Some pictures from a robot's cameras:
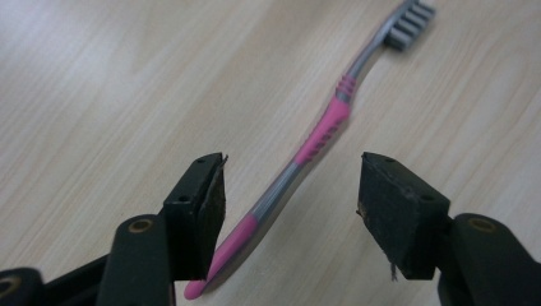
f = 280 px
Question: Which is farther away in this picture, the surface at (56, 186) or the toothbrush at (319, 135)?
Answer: the surface at (56, 186)

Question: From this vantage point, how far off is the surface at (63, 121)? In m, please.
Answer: 0.177 m

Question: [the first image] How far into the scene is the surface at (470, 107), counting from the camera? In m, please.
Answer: 0.129 m

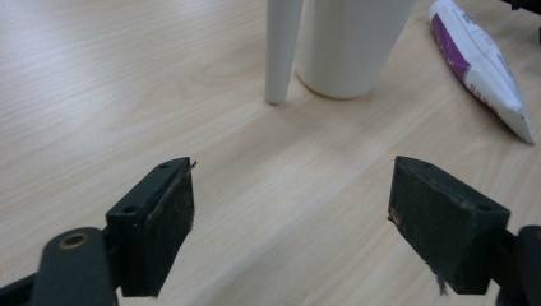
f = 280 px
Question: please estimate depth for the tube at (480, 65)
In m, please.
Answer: 0.240 m

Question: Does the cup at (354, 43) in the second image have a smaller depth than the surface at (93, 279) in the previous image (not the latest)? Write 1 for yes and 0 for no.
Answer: 0

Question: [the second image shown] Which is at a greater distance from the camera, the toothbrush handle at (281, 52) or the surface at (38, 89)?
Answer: the surface at (38, 89)

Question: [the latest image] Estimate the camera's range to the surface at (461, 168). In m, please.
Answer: 0.197 m

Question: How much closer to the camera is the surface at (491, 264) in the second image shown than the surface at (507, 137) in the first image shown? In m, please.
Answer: 0.059 m

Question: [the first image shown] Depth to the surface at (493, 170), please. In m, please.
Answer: 0.121 m

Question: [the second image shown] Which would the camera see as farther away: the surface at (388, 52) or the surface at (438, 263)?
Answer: the surface at (388, 52)

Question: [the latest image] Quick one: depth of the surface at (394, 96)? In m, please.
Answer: 0.242 m

